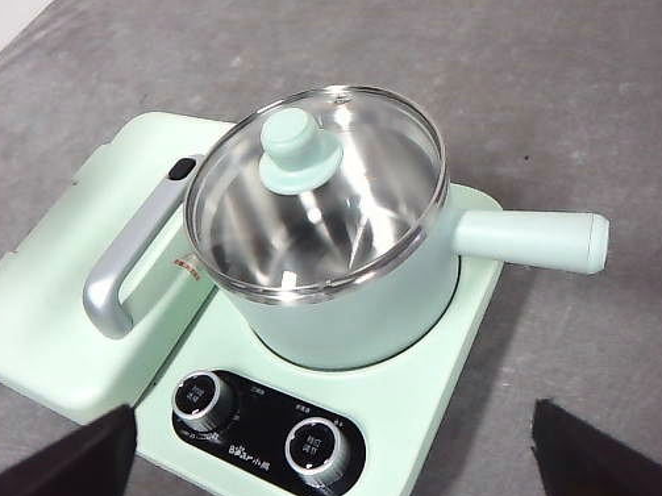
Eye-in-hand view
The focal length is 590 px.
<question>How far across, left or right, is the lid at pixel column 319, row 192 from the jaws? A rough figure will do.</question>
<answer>Left by 1 cm.</answer>
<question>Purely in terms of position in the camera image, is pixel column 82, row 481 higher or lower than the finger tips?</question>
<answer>Lower.</answer>
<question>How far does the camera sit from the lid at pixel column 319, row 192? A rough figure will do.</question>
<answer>33 cm.</answer>
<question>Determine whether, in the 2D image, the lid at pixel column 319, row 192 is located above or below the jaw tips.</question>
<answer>Above.</answer>
